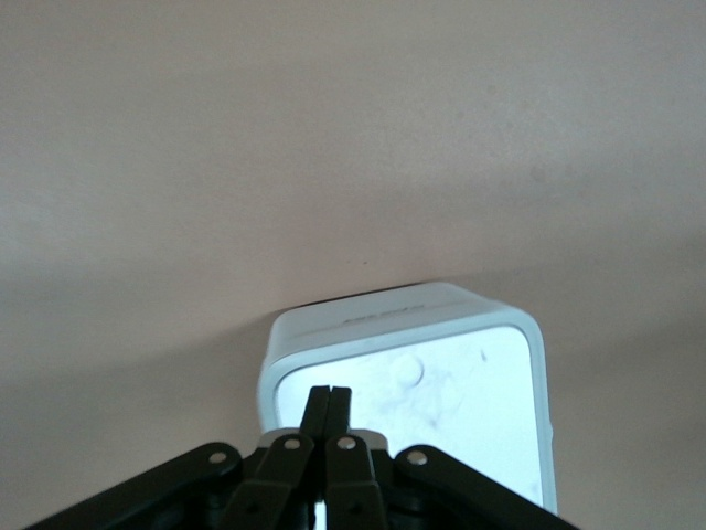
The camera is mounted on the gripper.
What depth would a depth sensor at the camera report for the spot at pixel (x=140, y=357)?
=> I'd say 29.8 centimeters.
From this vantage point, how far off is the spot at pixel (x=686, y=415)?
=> Somewhere near 37.7 centimeters.
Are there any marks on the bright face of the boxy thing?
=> Yes, there is a faint circular mark and some light greyish smudges on it.
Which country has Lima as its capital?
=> Peru
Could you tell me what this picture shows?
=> A black robotic gripper points towards a pale, boxy object with rounded corners and a bright front face, set against a plain beige surface.
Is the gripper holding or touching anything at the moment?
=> Its closed black fingers are in front of a pale object, but it isn't clear whether they are touching it.
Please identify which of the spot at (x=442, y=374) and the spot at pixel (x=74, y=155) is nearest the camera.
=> The closer one is the spot at (x=442, y=374).
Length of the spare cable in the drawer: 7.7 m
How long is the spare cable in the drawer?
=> 7.7 m
